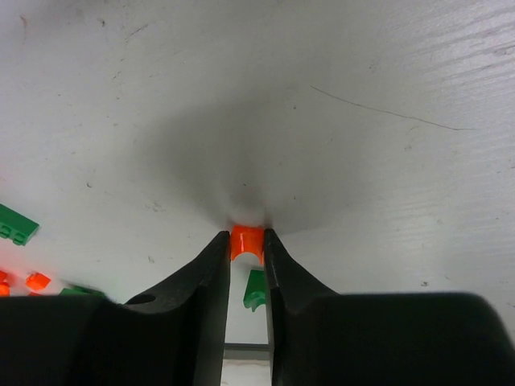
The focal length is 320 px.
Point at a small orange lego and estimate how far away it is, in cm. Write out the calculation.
Location: (36, 281)
Opposite edges: (29, 275), (45, 287)
Size in the image = sqrt((45 - 29)**2 + (287 - 275)**2) = 20 px
True size ~ 1.5 cm
Distance = focal length * true size / size in the image = 320 * 1.5 / 20 = 24.0 cm
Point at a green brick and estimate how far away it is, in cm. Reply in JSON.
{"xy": [17, 228], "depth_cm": 18.3}
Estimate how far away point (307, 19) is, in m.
0.084
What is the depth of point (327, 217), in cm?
13.4
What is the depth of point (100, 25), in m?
0.096
